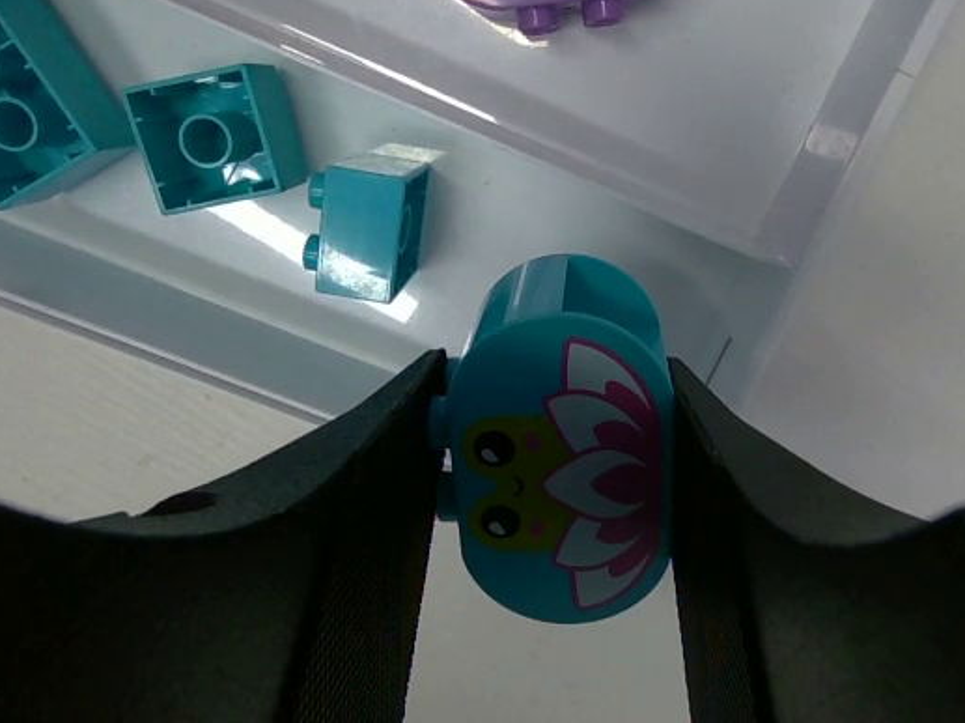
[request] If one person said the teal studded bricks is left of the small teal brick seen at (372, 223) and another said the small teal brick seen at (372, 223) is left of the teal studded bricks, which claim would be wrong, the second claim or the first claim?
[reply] the second claim
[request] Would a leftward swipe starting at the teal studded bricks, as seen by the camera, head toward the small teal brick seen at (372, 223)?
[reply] no
